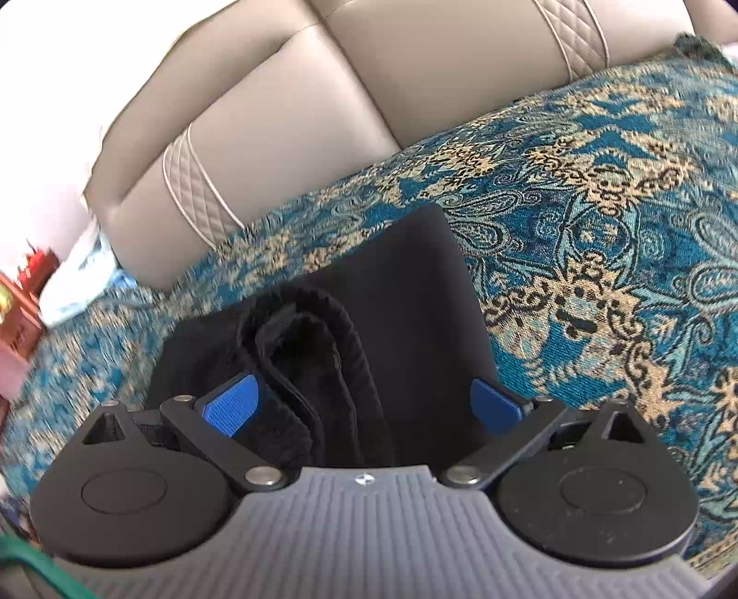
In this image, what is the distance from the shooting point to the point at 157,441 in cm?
7.5

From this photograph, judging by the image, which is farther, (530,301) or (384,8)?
(384,8)

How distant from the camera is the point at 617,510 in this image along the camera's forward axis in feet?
0.122

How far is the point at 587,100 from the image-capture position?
0.269 meters

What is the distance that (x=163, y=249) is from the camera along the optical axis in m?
0.614

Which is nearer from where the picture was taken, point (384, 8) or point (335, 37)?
point (384, 8)

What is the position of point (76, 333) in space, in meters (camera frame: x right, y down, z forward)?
(-0.632, 0.090, 0.554)

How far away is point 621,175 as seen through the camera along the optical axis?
0.185m

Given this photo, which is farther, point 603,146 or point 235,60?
point 235,60

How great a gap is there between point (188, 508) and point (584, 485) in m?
0.070

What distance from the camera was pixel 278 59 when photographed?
1.442 feet

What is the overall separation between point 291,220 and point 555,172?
0.355 meters

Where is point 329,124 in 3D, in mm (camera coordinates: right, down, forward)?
(-52, -250, 468)

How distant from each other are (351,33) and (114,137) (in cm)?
51.6

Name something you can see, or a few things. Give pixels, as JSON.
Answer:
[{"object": "pants", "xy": [305, 350]}]

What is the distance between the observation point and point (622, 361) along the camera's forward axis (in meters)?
0.132

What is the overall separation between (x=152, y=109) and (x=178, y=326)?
0.437 metres

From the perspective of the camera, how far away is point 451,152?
13.12 inches
